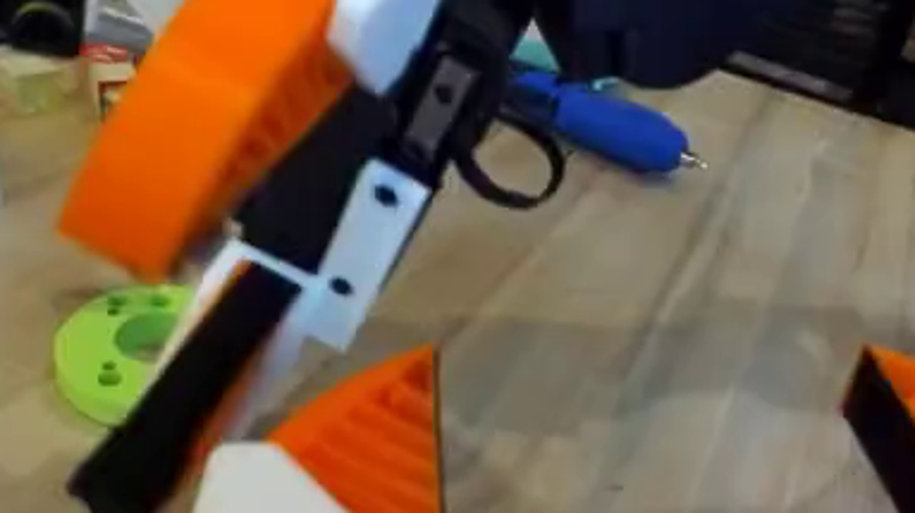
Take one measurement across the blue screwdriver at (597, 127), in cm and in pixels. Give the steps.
True size: about 4.7 cm
Edges: (588, 150), (611, 93)
Size in the image = sqrt((611 - 588)^2 + (150 - 93)^2) = 61 px
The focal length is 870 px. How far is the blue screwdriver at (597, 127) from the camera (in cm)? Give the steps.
Depth = focal length * true size / size in the image = 870 * 4.7 / 61 = 67.0 cm
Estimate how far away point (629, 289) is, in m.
0.54
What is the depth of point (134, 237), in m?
0.15
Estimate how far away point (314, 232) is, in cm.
23.6
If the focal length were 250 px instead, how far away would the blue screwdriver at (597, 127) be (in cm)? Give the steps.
Depth = focal length * true size / size in the image = 250 * 4.7 / 61 = 19.3 cm
